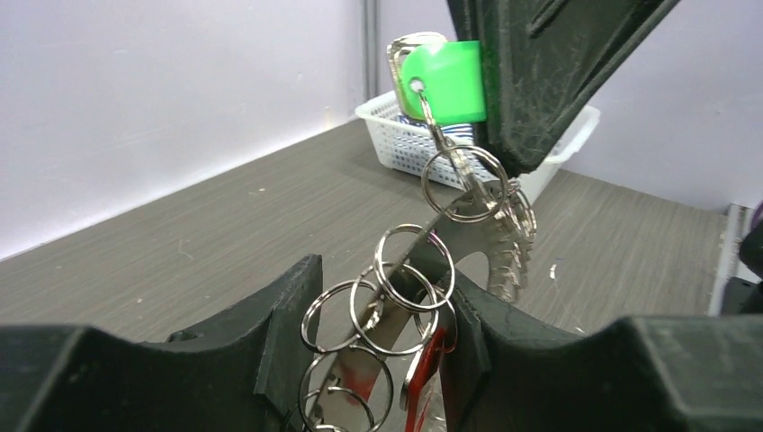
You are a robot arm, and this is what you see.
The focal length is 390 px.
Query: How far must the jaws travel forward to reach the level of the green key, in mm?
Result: 11 mm
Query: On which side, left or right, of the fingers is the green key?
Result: Right
